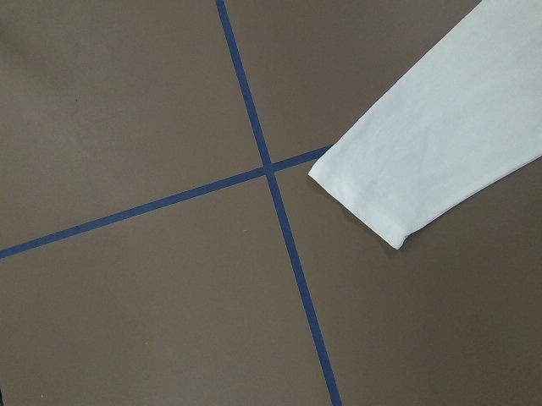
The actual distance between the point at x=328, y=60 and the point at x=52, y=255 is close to 40.4 centimeters.
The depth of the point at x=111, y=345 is 46.3 centimeters.
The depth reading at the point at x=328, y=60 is 44.8 centimeters.
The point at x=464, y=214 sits 41.2 centimeters from the camera.
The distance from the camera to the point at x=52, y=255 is 48.4 centimeters.
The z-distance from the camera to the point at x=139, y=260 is 46.5 centimeters.
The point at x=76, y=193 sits 48.5 centimeters from the camera.
